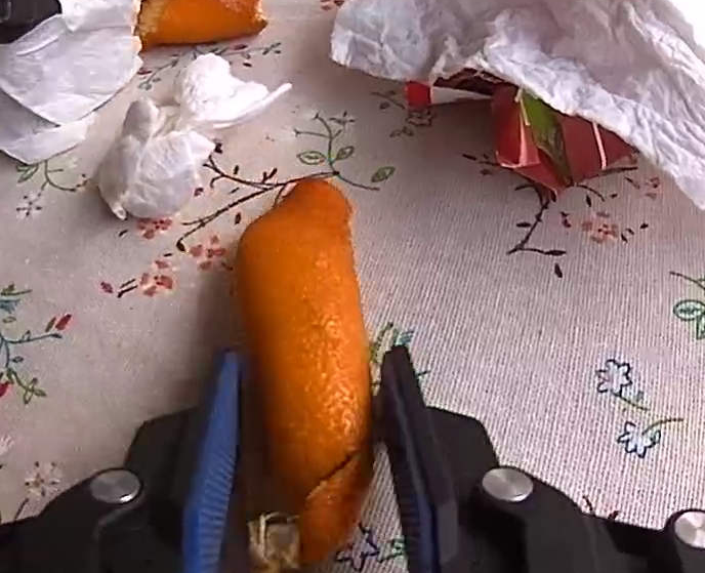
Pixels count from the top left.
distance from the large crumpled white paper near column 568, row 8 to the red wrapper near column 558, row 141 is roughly 1.3 in
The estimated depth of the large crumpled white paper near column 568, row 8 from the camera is 5.4 in.
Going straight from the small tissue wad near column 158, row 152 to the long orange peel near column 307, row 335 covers 2.8 in.
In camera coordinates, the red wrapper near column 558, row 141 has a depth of 5.6 in.
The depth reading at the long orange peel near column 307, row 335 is 4.6 in.
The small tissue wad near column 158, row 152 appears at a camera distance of 6.1 in.
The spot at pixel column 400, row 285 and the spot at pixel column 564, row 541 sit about 3.3 in from each other.
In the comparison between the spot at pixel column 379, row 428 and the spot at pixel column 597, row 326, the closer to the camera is the spot at pixel column 379, row 428.
